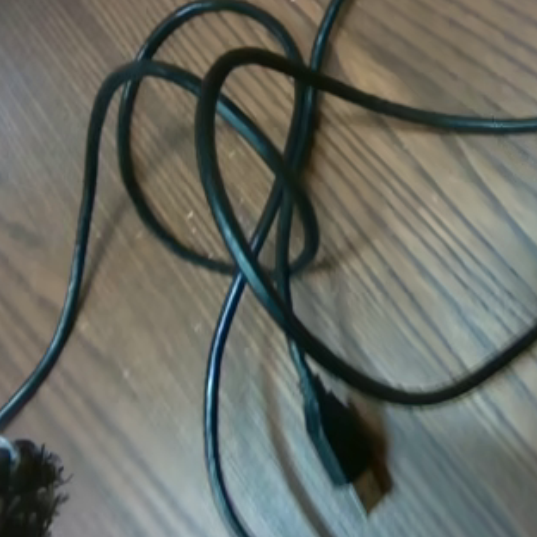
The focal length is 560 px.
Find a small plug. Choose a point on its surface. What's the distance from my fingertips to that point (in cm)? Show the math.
Where the fingertips would meet: at (333, 474), depth ≈ 9.5 cm
Small plug: at (341, 434), depth ≈ 18.4 cm
Ahead = object depth - fingertip depth = 18.4 - 9.5 = 8.9 cm
Right of the fingertips ≈ 0.3 cm
Down from the fingertips ≈ 2.0 cm
Straight-line distance = √(ahead² + right² + down²) = √(8.9² + 0.3² + 2.0²) = 9.1 cm
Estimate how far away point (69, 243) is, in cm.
25.7
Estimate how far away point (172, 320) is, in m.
0.229
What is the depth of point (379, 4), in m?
0.203
